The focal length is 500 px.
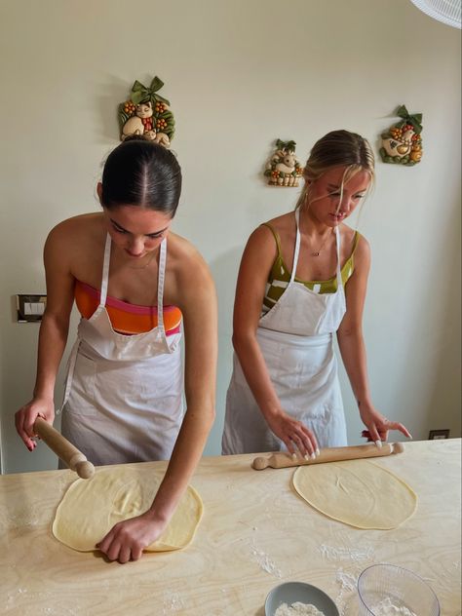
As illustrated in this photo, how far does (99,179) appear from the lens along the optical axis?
1633 mm

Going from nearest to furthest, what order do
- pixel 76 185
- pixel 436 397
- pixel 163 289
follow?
pixel 163 289
pixel 76 185
pixel 436 397

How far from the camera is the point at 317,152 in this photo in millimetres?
1276

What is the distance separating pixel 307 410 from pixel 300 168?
875 mm

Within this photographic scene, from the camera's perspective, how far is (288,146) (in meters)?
1.76

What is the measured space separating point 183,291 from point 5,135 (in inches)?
35.7

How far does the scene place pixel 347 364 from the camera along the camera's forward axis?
1531 millimetres

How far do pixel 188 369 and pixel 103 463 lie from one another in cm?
46

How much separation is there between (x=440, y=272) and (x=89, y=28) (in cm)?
162

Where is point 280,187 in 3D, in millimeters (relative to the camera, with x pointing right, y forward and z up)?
(180, 1825, 440)

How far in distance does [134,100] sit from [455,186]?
1323 millimetres

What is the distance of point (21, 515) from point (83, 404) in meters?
0.37

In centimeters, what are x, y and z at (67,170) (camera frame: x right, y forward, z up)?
(-53, 161, 44)

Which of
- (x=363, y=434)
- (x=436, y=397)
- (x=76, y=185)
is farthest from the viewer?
(x=436, y=397)

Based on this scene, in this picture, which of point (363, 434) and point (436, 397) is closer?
point (363, 434)

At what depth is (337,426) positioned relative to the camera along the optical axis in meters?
1.51

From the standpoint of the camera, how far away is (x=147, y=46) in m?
1.57

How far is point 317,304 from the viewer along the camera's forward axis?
141 cm

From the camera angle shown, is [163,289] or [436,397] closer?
[163,289]

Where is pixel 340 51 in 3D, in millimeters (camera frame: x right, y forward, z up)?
(385, 1753, 901)

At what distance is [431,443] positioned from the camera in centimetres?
134

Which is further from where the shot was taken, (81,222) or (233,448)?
(233,448)

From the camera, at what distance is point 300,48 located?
171cm
